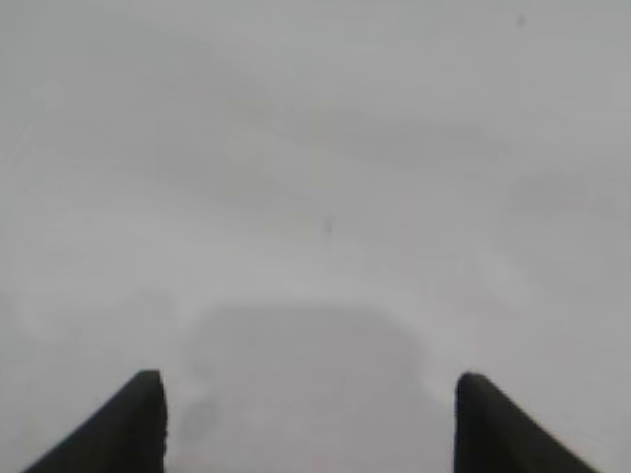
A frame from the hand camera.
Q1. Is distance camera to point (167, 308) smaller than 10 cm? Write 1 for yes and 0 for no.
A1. 0

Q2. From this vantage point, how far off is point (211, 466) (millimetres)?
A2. I'd estimate 236 mm.

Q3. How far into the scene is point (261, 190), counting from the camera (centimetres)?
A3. Roughly 26.1 cm from the viewpoint.

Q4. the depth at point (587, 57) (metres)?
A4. Somewhere near 0.275 m.

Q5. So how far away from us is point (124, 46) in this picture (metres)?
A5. Depth: 0.277 m.

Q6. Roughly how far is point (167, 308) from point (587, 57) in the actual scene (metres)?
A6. It comes to 0.186 m.

